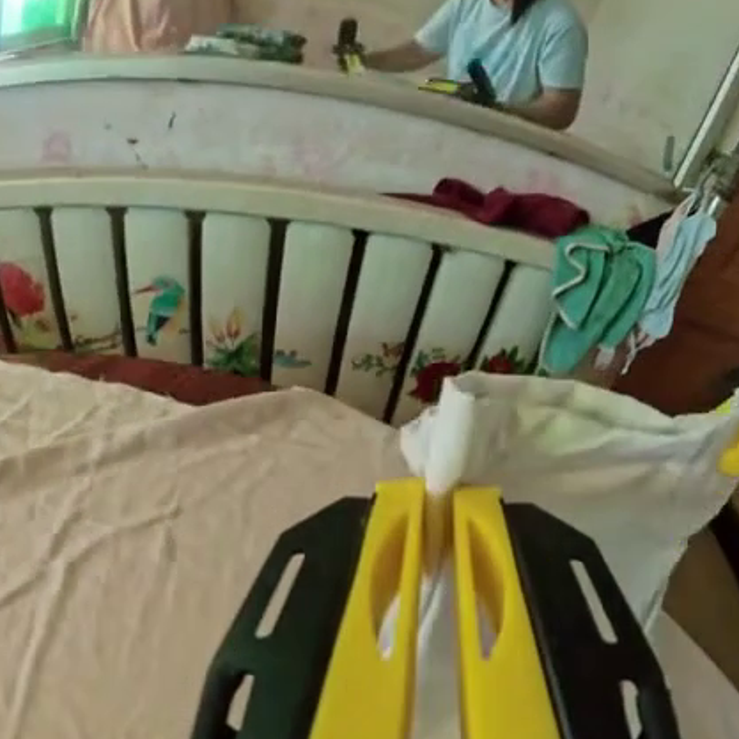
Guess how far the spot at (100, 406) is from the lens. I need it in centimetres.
It's about 39.0cm away.

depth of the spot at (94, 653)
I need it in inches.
The camera is 9.2in from the spot at (94, 653).

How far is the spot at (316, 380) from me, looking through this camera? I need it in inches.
Somewhere near 36.9in.

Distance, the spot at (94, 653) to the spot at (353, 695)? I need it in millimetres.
About 256mm apart.

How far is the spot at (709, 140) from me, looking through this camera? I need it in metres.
I'd say 0.701m.

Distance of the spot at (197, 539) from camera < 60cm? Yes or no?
Yes

